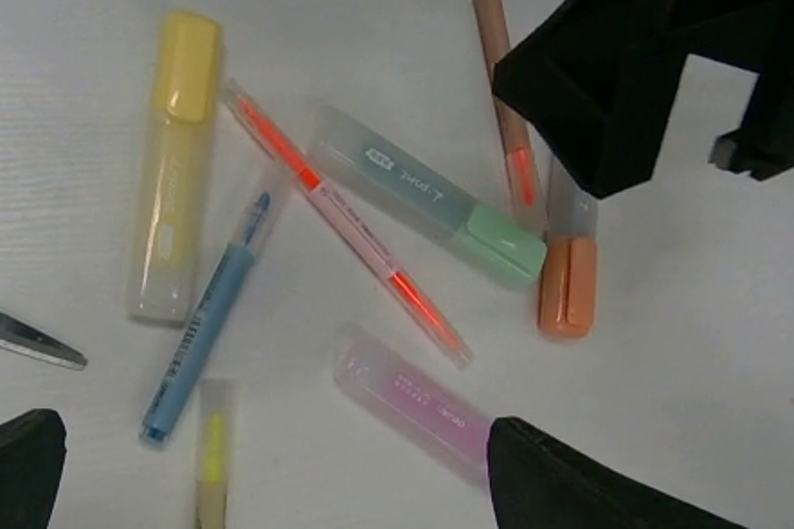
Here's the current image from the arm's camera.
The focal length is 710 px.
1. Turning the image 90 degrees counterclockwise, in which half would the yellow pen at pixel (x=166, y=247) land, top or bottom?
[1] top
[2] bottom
[2] bottom
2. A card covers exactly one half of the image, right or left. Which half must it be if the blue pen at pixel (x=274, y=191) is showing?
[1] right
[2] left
[1] right
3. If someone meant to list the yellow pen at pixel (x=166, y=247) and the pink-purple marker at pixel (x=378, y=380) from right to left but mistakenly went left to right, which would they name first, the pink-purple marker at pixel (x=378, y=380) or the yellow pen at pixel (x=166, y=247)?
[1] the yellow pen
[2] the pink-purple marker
[1] the yellow pen
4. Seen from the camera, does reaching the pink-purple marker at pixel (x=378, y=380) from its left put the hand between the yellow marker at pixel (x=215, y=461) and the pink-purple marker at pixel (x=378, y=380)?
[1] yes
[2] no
[1] yes
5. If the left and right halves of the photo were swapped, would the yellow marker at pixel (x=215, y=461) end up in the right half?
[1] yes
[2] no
[1] yes
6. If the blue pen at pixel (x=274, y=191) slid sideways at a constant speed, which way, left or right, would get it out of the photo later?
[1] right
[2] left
[1] right
